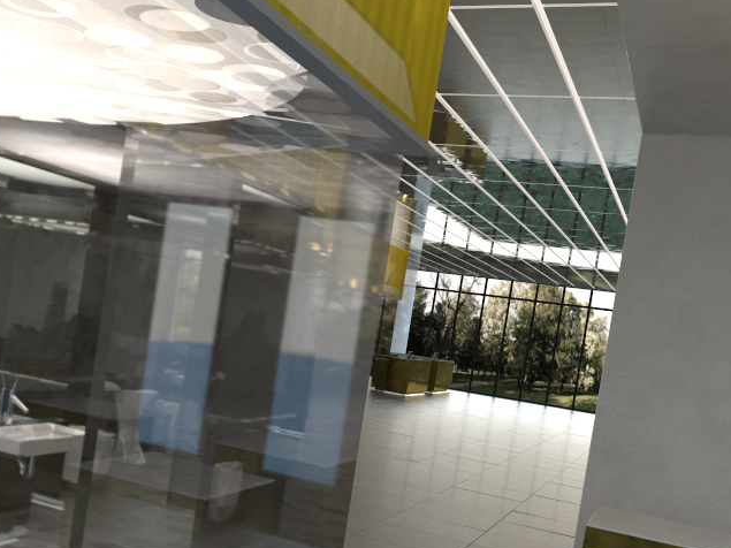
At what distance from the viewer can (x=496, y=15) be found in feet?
34.8

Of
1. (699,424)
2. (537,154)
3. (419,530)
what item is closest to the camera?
(699,424)

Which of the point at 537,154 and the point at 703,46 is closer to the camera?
the point at 703,46

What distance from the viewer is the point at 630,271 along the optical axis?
12.8 metres

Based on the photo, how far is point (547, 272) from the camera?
44.2 meters

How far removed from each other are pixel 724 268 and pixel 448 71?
12.7ft

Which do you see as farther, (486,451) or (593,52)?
(486,451)

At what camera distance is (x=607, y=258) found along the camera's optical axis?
3486 cm

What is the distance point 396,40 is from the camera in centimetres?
598

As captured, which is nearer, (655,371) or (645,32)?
(645,32)

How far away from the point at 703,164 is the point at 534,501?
7.90 meters

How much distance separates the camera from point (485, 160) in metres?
19.0

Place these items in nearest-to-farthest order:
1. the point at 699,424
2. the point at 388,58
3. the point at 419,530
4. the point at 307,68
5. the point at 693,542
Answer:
the point at 307,68 < the point at 388,58 < the point at 693,542 < the point at 699,424 < the point at 419,530

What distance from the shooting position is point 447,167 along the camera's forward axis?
66.1 feet

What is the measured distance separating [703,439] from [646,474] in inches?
28.7

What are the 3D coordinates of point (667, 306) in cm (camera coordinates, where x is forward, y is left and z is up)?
(1265, -336, -42)

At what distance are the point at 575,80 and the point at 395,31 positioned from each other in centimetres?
730

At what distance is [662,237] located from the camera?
12.7 meters

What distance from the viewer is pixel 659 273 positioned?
1271cm

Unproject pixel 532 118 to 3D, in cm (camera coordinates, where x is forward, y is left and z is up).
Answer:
(1511, -224, 217)

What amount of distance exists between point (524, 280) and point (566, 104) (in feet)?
124

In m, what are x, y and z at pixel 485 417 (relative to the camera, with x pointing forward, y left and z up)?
(37.07, -4.09, -5.17)

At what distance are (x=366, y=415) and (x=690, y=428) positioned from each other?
1822cm
